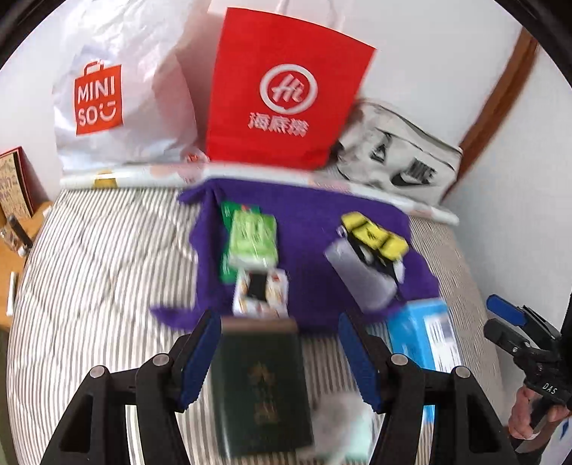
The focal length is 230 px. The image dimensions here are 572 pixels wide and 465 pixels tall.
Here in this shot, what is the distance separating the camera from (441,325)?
0.794ft

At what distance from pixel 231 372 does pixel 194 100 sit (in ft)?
1.29

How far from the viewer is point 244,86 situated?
292 mm

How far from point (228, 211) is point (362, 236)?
0.647 feet

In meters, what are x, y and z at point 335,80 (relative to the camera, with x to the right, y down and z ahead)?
(0.078, -0.239, 0.301)

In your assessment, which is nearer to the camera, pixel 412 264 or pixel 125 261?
pixel 125 261

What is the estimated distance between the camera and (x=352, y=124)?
0.42 meters

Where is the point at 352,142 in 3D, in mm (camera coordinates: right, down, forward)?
(130, -178, 421)

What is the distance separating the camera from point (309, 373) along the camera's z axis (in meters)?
0.22

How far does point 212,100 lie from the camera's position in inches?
11.94

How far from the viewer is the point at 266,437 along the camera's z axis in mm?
123

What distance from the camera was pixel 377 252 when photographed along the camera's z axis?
31.1cm

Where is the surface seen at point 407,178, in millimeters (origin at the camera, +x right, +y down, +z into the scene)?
(254, -119, 432)

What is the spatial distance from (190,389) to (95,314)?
0.731ft

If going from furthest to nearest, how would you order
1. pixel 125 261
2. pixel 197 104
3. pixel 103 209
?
pixel 197 104, pixel 103 209, pixel 125 261

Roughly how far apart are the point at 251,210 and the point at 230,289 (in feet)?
0.41

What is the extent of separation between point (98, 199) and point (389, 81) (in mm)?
613

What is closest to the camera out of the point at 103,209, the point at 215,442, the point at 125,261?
the point at 215,442

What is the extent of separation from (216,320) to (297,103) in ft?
1.11

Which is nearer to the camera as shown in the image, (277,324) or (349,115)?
(277,324)

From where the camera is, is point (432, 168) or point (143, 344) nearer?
point (143, 344)

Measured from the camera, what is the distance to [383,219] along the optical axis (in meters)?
0.40

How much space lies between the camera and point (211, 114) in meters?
0.32
